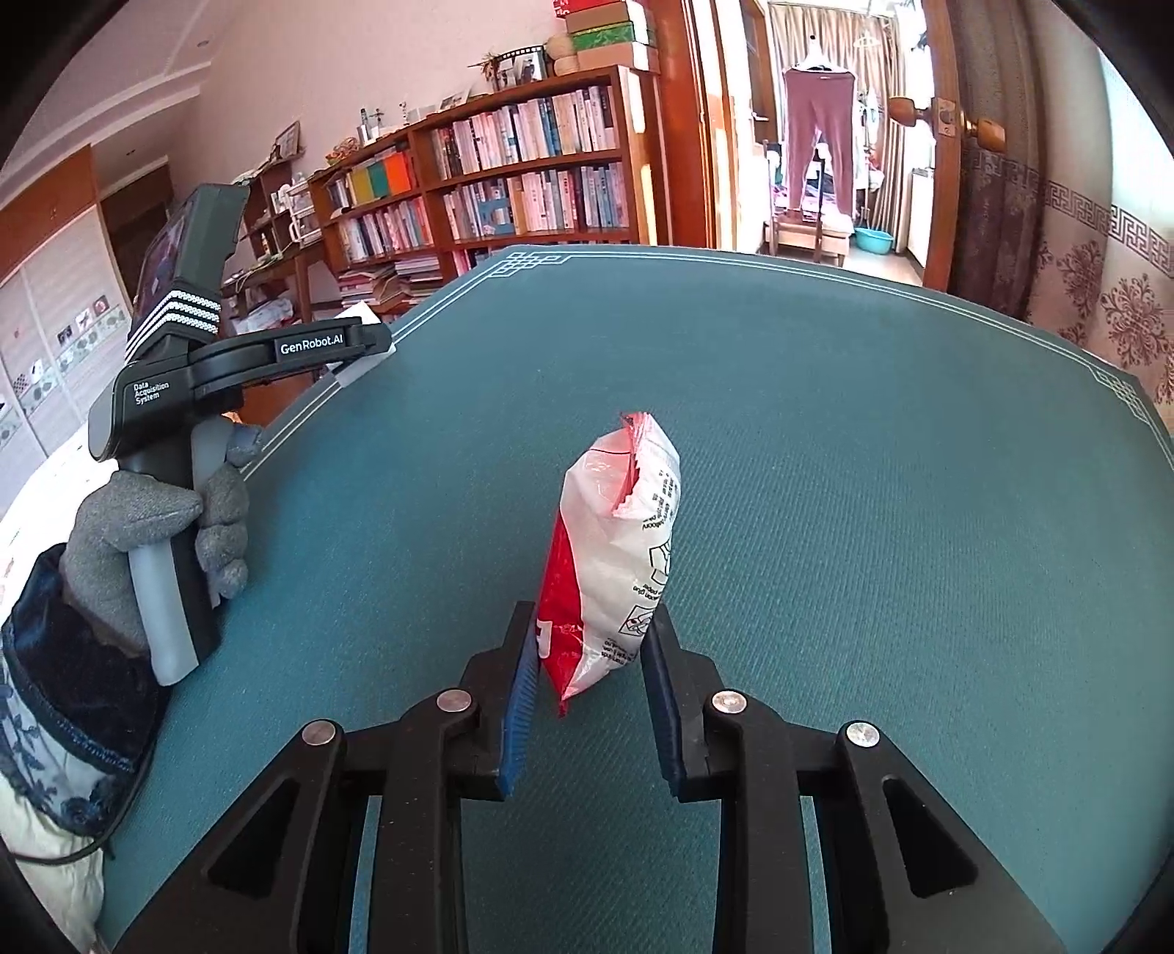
**Question:** How wide does the hand have to open to take the snack packet (cm)?
**Answer:** About 2.7cm across.

**Question:** I need the length of the snack packet. I need it in cm.
**Answer:** Best guess, 6.7cm.

